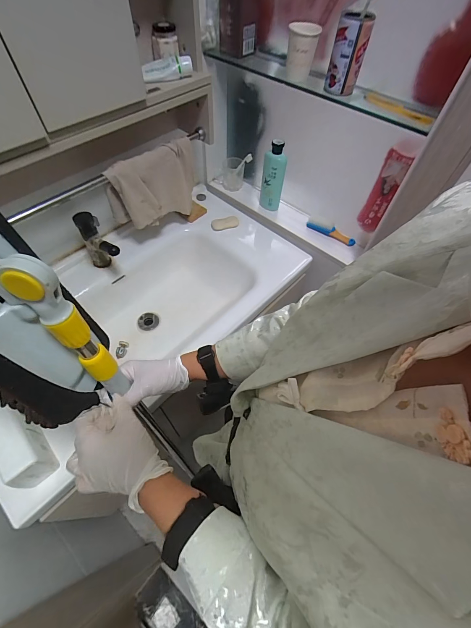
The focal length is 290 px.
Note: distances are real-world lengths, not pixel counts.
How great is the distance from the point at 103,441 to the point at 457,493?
0.341m

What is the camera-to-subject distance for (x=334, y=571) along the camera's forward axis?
0.577ft

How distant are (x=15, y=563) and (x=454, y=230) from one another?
83.2 centimetres

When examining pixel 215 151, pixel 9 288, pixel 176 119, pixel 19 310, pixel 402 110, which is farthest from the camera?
pixel 215 151

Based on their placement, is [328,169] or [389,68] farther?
[328,169]

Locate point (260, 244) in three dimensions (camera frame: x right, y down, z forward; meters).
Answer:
(0.080, -0.223, 0.925)

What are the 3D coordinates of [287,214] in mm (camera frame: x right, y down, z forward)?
(174, -334, 968)

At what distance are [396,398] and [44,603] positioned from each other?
2.125ft

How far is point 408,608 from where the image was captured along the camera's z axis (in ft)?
0.471

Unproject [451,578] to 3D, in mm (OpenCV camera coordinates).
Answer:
(101, 124, 135)

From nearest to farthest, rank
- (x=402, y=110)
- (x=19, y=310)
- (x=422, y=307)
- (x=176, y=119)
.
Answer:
(x=422, y=307) < (x=19, y=310) < (x=402, y=110) < (x=176, y=119)

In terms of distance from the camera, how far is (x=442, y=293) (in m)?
0.197

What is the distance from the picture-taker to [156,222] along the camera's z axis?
2.660 ft

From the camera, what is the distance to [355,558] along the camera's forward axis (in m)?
0.172

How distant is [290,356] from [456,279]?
0.160m

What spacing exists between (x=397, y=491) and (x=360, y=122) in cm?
94.9

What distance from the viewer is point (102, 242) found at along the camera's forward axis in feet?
2.398

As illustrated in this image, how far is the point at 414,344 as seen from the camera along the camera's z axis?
0.203 meters

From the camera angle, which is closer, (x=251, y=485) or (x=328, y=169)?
(x=251, y=485)

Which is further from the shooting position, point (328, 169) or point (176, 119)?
point (328, 169)

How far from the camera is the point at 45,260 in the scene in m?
0.782

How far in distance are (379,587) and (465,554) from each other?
0.171 ft

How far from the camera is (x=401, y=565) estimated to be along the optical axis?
153mm
